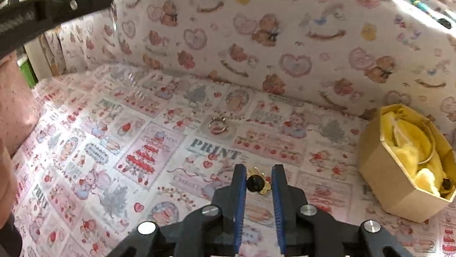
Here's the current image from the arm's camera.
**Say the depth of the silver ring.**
23.1 centimeters

